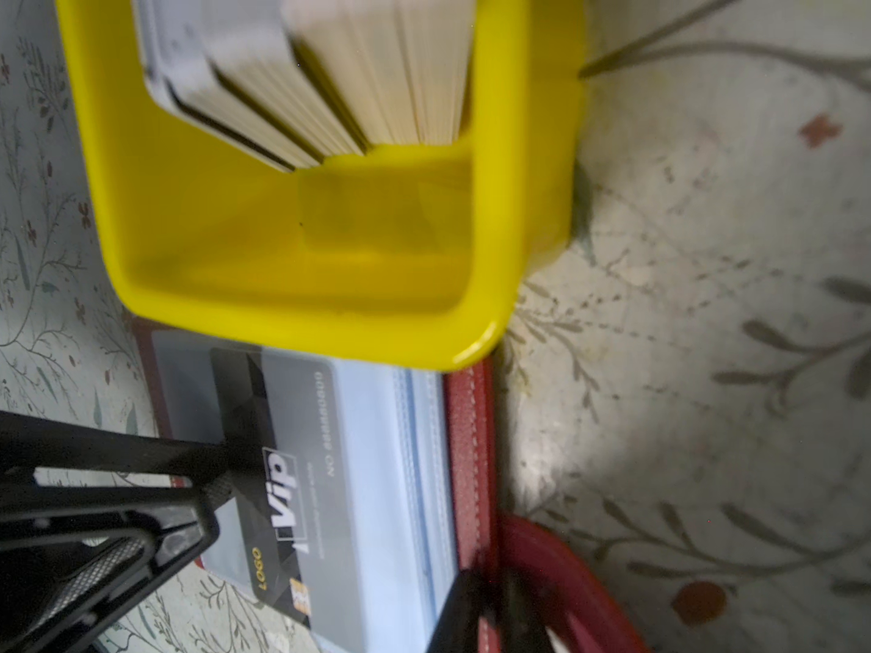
(1) The red card holder located at <500, 540> remains still. In the picture, must the small yellow plastic tray located at <370, 257> travel down or up to get to it?
Solution: down
(2) Which sideways direction, as seen in the image, moves the gripper away from the small yellow plastic tray located at <370, 257>?
Solution: right
